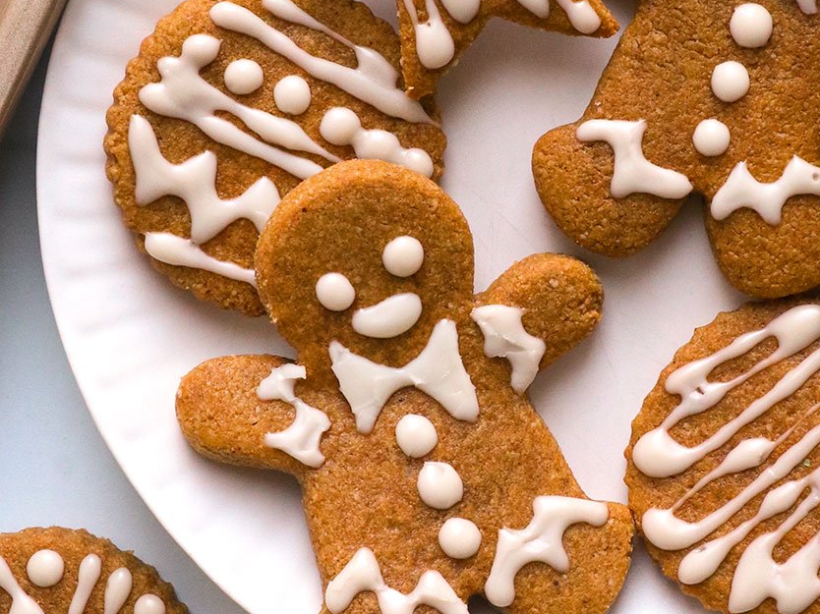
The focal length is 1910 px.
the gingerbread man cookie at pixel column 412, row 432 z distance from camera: 0.39 m
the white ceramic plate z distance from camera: 0.41 m
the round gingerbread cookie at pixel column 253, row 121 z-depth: 0.40 m
